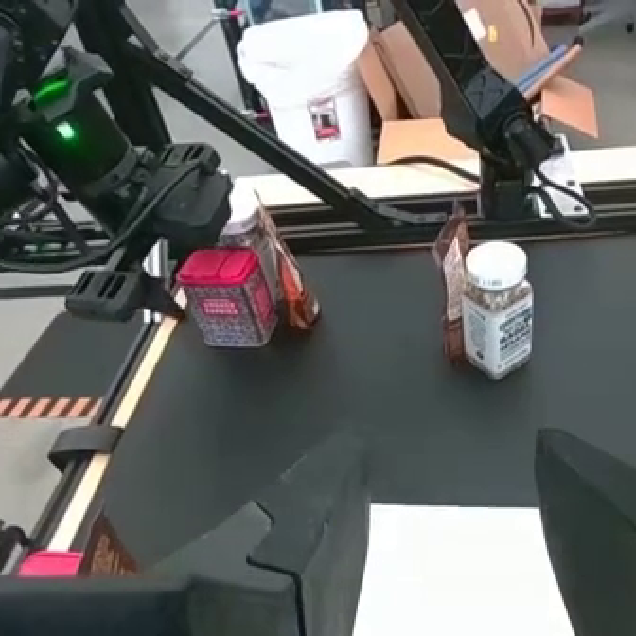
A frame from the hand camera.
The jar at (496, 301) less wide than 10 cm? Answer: yes
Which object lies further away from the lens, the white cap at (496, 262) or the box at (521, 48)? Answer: the box
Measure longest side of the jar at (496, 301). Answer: 11.3 cm
